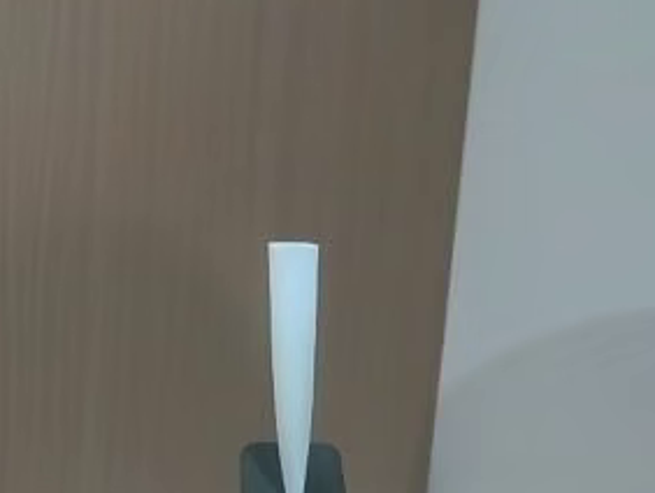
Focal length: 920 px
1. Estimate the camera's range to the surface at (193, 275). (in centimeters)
48.7 cm
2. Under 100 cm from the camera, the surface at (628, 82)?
yes
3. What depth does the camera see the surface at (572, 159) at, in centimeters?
74.5 cm
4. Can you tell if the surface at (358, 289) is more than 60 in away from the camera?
no
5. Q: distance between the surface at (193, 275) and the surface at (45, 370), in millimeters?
110 mm
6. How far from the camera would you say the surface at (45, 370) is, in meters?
0.400 m
